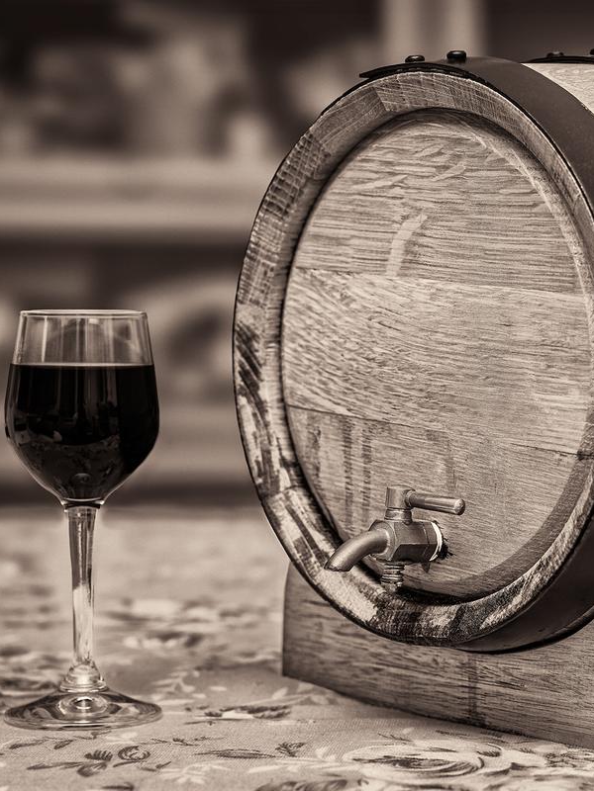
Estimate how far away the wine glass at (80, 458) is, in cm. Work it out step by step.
Edges: (85, 310), (82, 729)
Actual size ~ 19.6 cm
Size in the image = sqrt((85 - 82)**2 + (729 - 310)**2) = 419 px
Focal length ~ 2310 px
Distance = focal length * actual size / size in the image = 2310 * 19.6 / 419 = 108.1 cm
